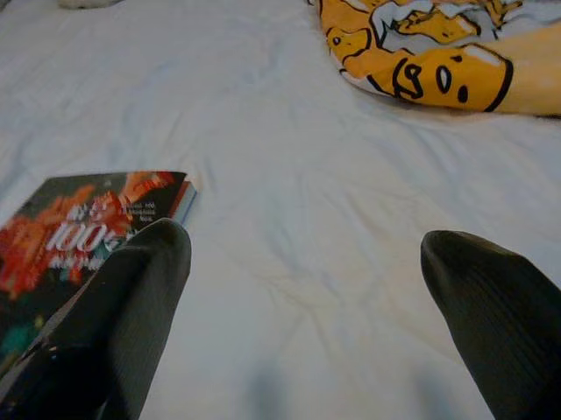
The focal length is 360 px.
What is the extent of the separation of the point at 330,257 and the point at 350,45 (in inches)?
12.34

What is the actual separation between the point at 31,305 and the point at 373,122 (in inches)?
11.75

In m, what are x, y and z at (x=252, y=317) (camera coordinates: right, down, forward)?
(-0.015, 0.063, 0.205)

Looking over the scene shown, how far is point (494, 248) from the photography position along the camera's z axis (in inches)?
3.18

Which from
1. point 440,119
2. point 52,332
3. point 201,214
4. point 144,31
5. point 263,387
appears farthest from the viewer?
point 144,31

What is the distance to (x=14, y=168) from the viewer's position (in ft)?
1.123

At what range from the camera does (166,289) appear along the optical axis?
8.3 centimetres

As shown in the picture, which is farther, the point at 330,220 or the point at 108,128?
the point at 108,128

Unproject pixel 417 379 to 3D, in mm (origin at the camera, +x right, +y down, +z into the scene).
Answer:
(69, 86, 175)

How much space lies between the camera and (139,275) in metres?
0.070

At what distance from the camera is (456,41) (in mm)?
415

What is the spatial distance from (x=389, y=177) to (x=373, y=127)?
7.0cm

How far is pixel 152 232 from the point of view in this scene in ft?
0.291

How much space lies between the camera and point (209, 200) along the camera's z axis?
11.02 inches

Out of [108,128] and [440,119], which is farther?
[108,128]

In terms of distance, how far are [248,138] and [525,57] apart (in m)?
0.256

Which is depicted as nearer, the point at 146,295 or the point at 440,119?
the point at 146,295

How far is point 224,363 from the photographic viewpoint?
7.45 inches

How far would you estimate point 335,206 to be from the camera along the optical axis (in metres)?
0.258

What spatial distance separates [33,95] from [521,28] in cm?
62.8

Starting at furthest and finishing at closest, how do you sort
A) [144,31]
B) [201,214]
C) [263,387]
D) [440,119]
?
[144,31]
[440,119]
[201,214]
[263,387]

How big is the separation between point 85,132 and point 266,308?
30.1 cm

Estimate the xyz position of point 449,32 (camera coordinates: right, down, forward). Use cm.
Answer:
(21.3, -21.9, 43.9)
